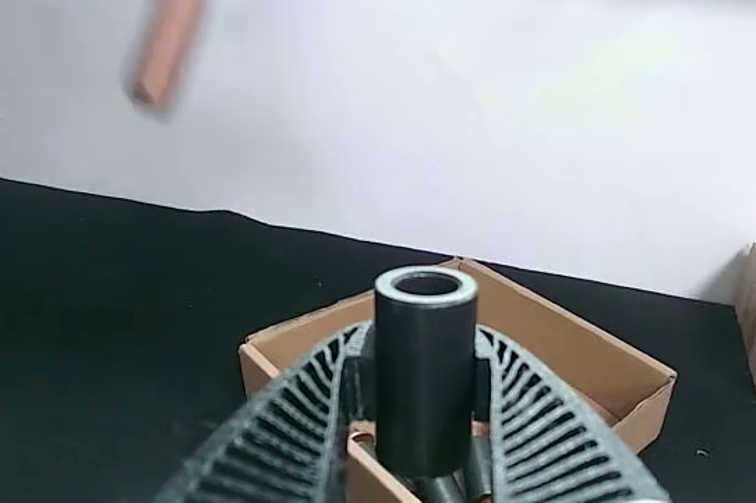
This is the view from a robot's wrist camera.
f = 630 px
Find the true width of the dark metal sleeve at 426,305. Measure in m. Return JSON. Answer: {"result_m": 0.018}
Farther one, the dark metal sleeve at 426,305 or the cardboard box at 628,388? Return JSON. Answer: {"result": "cardboard box"}
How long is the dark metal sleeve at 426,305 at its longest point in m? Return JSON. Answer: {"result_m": 0.041}
